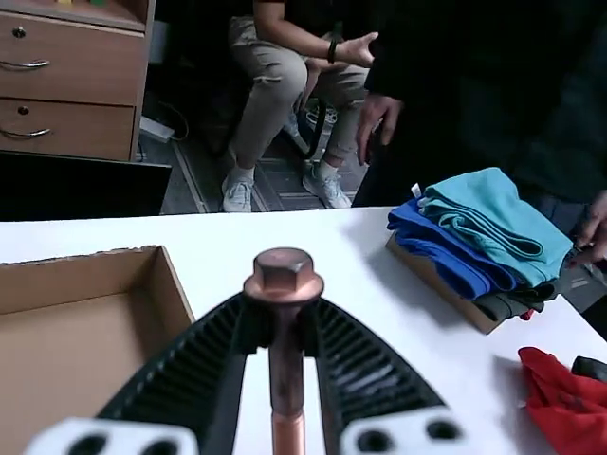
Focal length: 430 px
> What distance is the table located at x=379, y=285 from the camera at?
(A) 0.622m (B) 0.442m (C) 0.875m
(B)
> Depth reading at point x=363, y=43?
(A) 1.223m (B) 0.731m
(A)
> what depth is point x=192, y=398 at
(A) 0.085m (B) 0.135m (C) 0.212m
(A)
